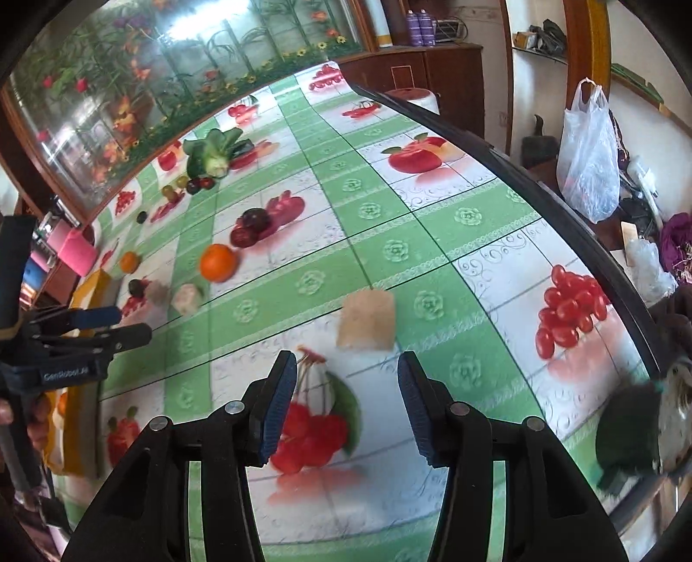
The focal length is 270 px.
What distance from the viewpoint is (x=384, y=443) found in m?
0.125

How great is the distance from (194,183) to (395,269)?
1.201 feet

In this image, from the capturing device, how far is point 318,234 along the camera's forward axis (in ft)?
0.735

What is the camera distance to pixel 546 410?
10.4 centimetres

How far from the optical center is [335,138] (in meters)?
0.329

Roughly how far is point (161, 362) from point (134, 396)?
0.179ft

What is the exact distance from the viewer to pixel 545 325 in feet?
0.424

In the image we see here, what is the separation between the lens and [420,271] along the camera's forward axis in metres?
0.177

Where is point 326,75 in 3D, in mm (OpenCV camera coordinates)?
(-37, -457, 433)

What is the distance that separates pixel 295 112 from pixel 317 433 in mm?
545

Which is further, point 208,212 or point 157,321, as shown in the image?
point 208,212

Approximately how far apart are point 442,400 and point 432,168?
0.227 meters

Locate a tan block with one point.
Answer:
(366, 320)

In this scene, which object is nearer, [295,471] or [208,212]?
[295,471]

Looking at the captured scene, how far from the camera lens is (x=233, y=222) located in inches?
10.92

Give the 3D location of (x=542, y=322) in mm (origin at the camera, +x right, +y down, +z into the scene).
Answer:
(124, 21, 131)

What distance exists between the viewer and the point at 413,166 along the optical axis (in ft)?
0.805
